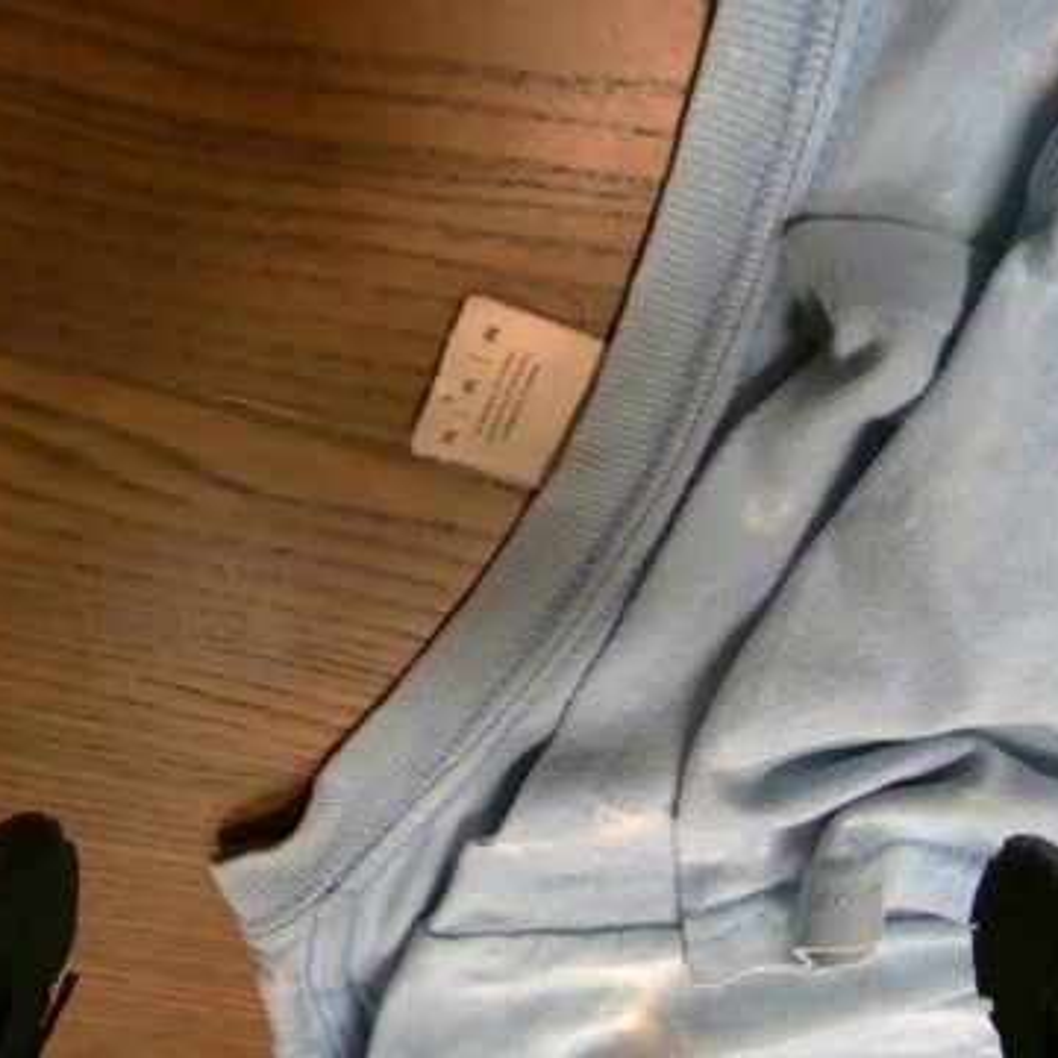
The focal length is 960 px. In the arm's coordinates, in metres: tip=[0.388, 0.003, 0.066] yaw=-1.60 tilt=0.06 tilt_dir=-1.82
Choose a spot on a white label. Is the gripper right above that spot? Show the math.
White label: pixel (518, 362)
Spot straight below the gripper: (500, 533)
Error right in the picture ≈ 0.003 m
Error up in the picture ≈ 0.030 m
Picture right, in the arm's axes = (cos(yaw), sin(yaw)) = (cos(-1.60), sin(-1.60)) = (-0.029, -1.000)
Picture up, in the arm's axes = (-sin(yaw), cos(yaw)) = (1.000, -0.029)
Move = error right × picture right + error up × picture up = 0.003 × (-0.029, -1.000) + 0.030 × (1.000, -0.029) = (0.030, -0.004) m
New position = tip + move = (0.388, 0.003) + (0.030, -0.004) = (0.418, -0.001) m
Length of the move = √(0.030² + (-0.004)²) = 0.030 m
Lined up (within 0.02 m)? 0.030 ≥ 0.02, so no
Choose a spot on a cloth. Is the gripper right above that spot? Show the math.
Cloth: pixel (983, 568)
Spot straight below the gripper: (500, 533)
Error right in the picture ≈ 0.083 m
Error up in the picture ≈ -0.007 m
Picture right, in the arm's axes = (cos(yaw), sin(yaw)) = (cos(-1.60), sin(-1.60)) = (-0.029, -1.000)
Picture up, in the arm's axes = (-sin(yaw), cos(yaw)) = (1.000, -0.029)
Move = error right × picture right + error up × picture up = 0.083 × (-0.029, -1.000) + (-0.007) × (1.000, -0.029) = (-0.009, -0.083) m
New position = tip + move = (0.388, 0.003) + (-0.009, -0.083) = (0.379, -0.080) m
Length of the move = √((-0.009)² + (-0.083)²) = 0.083 m
Lined up (within 0.02 m)? 0.083 ≥ 0.02, so no
